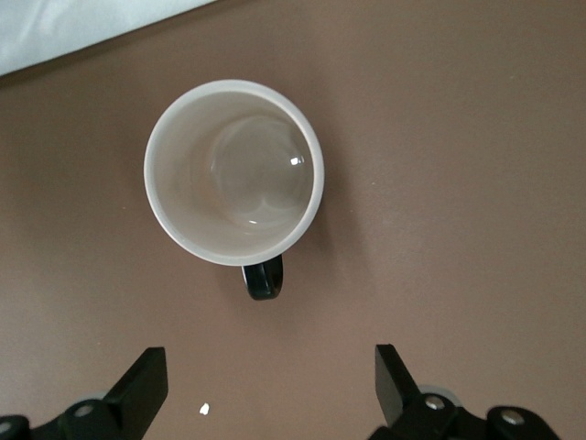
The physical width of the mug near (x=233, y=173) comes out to 10 cm.
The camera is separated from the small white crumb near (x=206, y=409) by 30 cm.
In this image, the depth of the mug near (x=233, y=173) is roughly 27 cm.
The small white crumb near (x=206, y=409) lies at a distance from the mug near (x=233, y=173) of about 20 cm.
